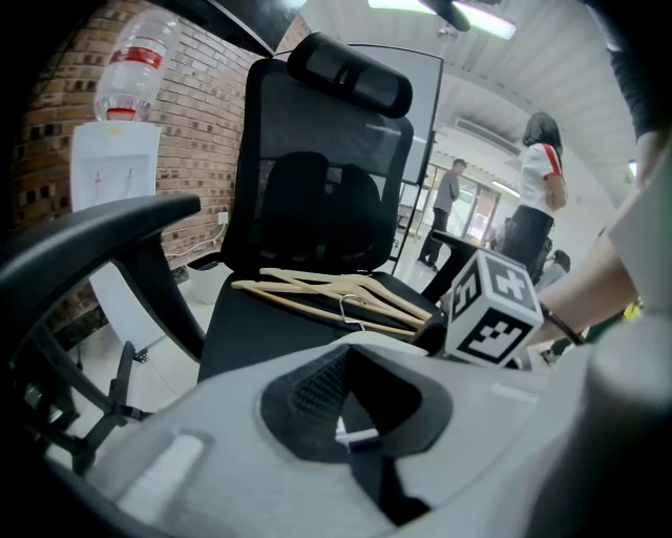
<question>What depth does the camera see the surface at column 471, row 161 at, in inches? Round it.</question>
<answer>117</answer>
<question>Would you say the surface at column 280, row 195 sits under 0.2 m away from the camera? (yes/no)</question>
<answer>no</answer>
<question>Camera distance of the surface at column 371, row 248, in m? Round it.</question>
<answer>0.46</answer>
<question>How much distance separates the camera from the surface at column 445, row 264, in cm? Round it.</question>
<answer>36</answer>
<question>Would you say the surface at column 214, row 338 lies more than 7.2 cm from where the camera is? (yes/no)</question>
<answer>yes</answer>
